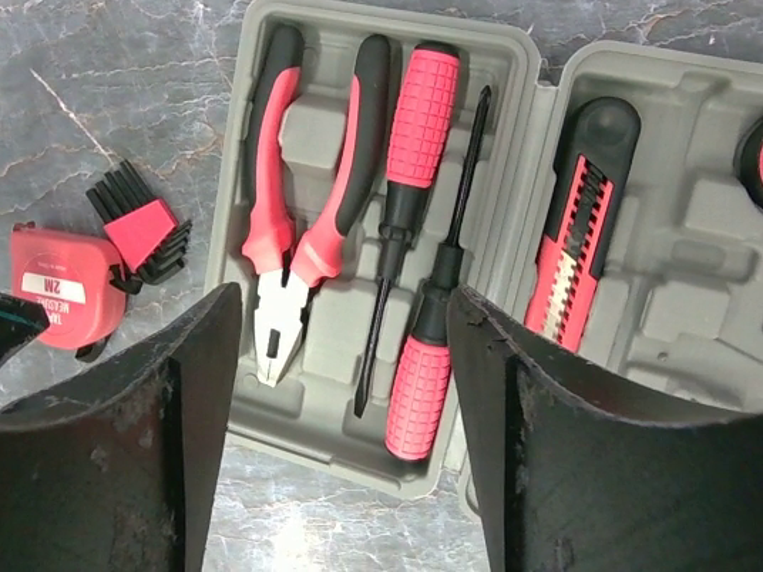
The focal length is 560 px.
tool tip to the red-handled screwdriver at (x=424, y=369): 9.9cm
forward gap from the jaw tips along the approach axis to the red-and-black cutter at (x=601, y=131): 7.9cm
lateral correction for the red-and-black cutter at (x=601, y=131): right
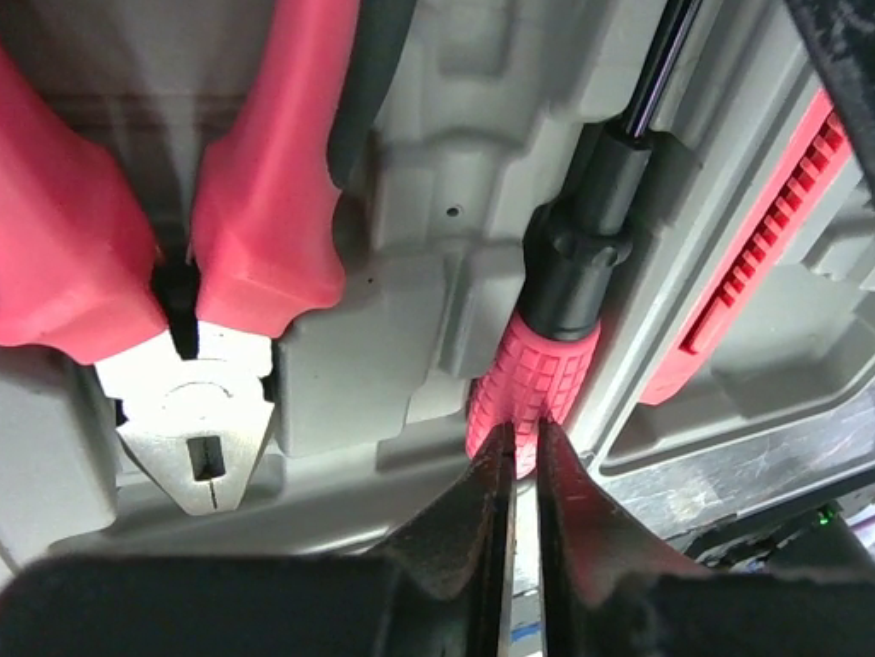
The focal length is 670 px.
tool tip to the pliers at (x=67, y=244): 9.6cm
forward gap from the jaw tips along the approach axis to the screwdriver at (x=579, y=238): 1.1cm
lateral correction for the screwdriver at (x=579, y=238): right
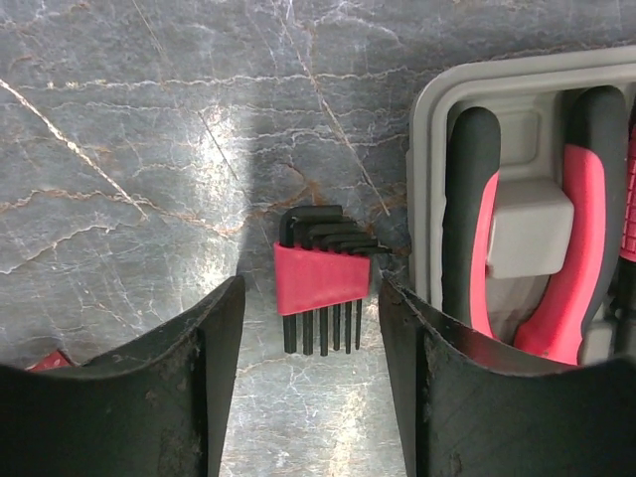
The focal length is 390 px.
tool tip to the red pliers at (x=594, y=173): 9.9cm
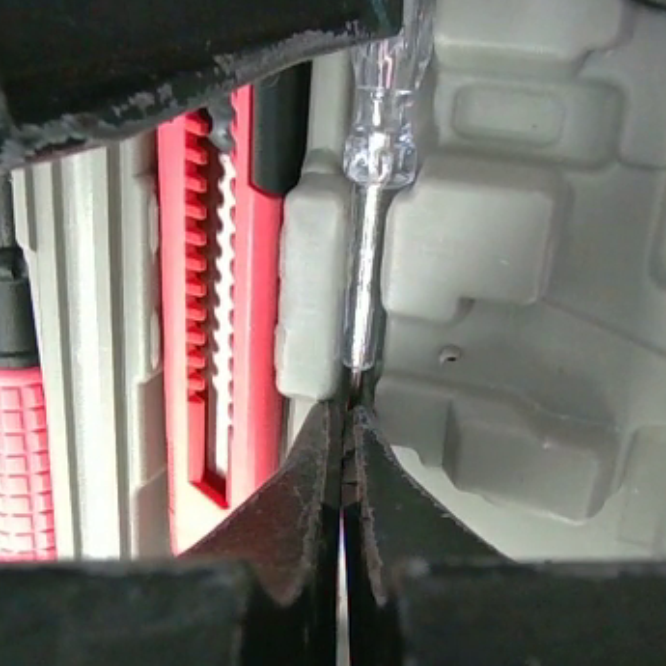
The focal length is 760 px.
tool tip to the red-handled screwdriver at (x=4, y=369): 7.2cm
